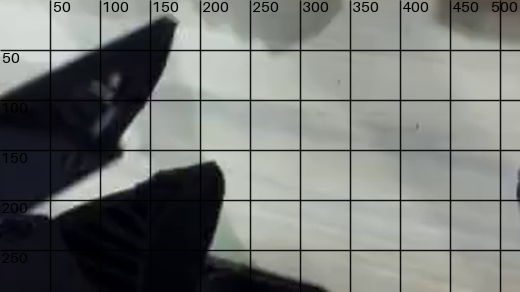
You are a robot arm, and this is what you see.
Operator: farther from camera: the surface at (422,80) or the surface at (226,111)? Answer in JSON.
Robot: {"estimate": "surface at (226,111)"}
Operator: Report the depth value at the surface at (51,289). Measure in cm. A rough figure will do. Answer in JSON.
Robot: {"estimate_cm": 15}
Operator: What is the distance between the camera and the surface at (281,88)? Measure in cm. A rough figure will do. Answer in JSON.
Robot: {"estimate_cm": 45}
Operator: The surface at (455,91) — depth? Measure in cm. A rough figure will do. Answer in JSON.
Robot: {"estimate_cm": 38}
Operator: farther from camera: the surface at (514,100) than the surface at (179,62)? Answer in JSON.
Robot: {"estimate": false}
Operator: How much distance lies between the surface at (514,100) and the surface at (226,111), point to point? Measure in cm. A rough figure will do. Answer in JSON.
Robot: {"estimate_cm": 21}
